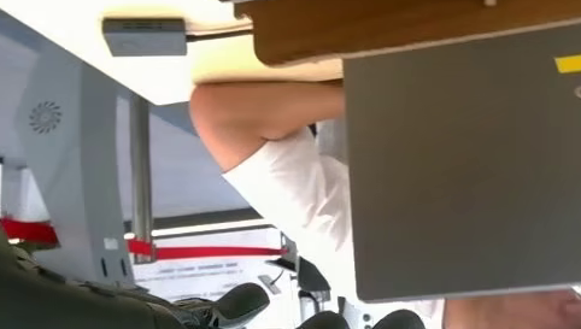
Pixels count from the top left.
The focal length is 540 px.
(1) Is point [369, 282] less than 60 centimeters out from the lens?
Solution: yes
(2) Estimate depth: point [269, 124].
Solution: 62.8 centimeters
(3) Quick one: depth of point [299, 181]?
Solution: 63.9 centimeters
